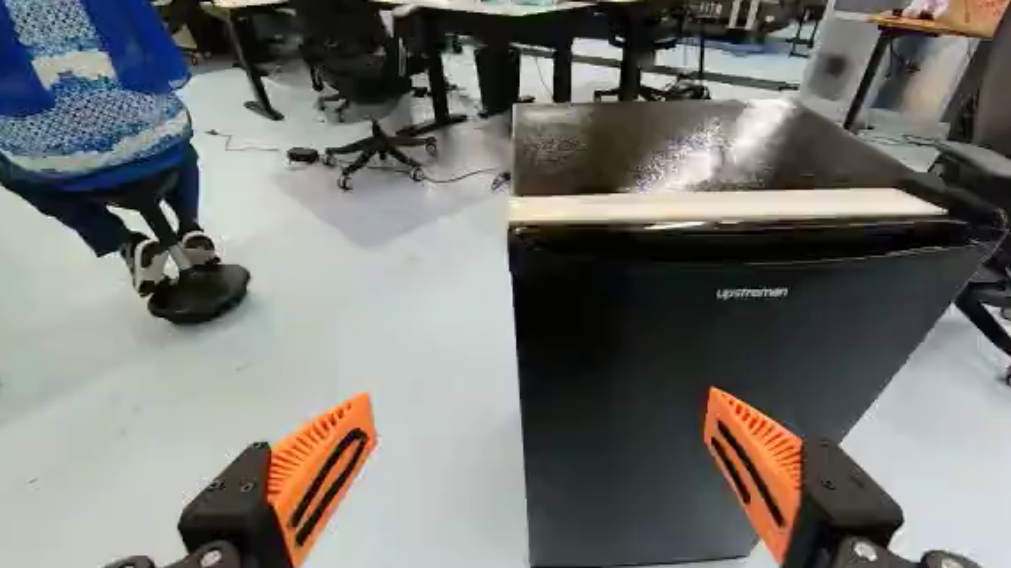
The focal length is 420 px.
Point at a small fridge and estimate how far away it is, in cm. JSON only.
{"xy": [738, 247], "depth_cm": 38.7}
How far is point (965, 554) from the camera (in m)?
0.88
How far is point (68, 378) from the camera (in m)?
1.28
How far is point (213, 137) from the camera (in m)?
3.06
